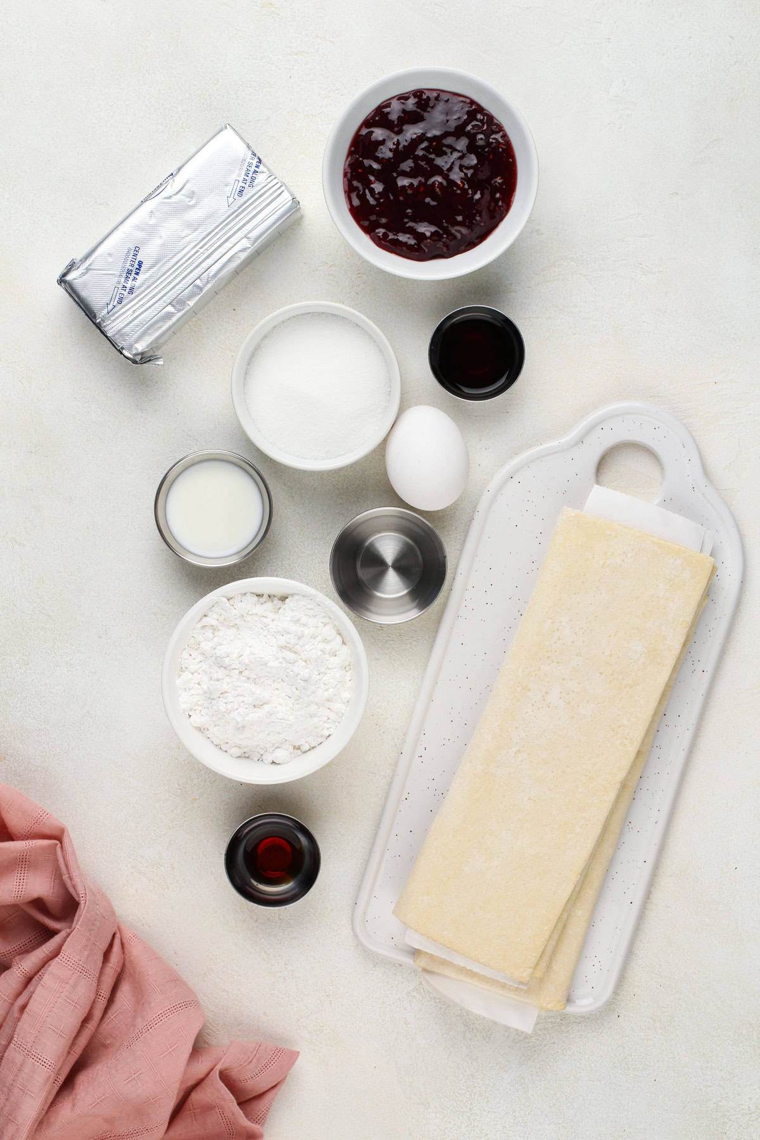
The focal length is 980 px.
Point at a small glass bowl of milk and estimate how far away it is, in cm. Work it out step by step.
Position in the image: (213, 508)
Opposite edges: (155, 515), (272, 501)
Size in the image = √((272 - 155)² + (515 - 501)²) = 118 px
Physical size ≈ 6.5 cm
Distance from the camera = focal length × physical size / size in the image = 980 × 6.5 / 118 = 54.0 cm
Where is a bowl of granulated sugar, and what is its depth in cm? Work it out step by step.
Position in the image: (316, 386)
Opposite edges: (270, 315), (361, 457)
Size in the image = √((361 - 270)² + (457 - 315)²) = 169 px
Physical size ≈ 9.1 cm
Distance from the camera = focal length × physical size / size in the image = 980 × 9.1 / 169 = 52.8 cm
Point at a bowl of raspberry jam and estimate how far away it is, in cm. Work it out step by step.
Position in the image: (430, 175)
Opposite edges: (325, 190), (537, 159)
Size in the image = √((537 - 325)² + (190 - 159)²) = 214 px
Physical size ≈ 11.1 cm
Distance from the camera = focal length × physical size / size in the image = 980 × 11.1 / 214 = 50.8 cm
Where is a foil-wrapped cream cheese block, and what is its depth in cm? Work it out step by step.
Position in the image: (181, 245)
Opposite edges: (97, 325), (263, 165)
Size in the image = √((263 - 97)² + (325 - 165)²) = 231 px
Physical size ≈ 12.4 cm
Distance from the camera = focal length × physical size / size in the image = 980 × 12.4 / 231 = 52.6 cm
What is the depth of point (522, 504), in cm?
55.5
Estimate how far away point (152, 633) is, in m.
0.569
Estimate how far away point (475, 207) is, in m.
0.508
